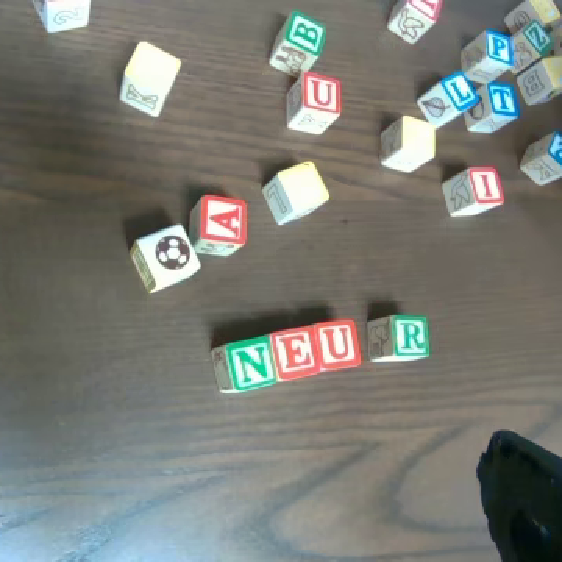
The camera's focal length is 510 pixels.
the yellow-faced cube @ [408, 135] forward separation from the jaw tips along the approach axis: 32.4 centimetres.
lateral move to align with the yellow-faced cube @ [408, 135]: 13.5 centimetres right.
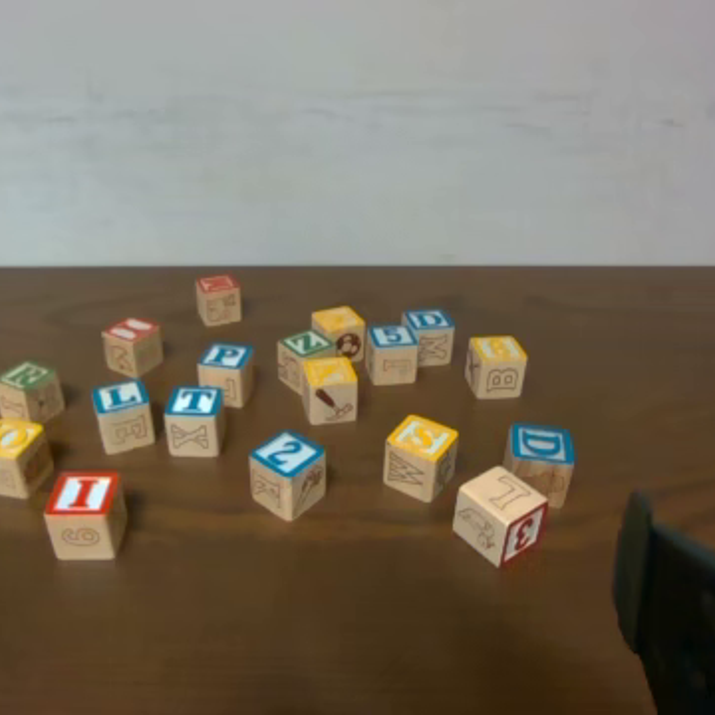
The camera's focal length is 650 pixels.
the yellow-faced cube @ [422, 445] forward separation from the jaw tips along the approach axis: 21.9 centimetres.
lateral move to align with the yellow-faced cube @ [422, 445]: 7.1 centimetres right.
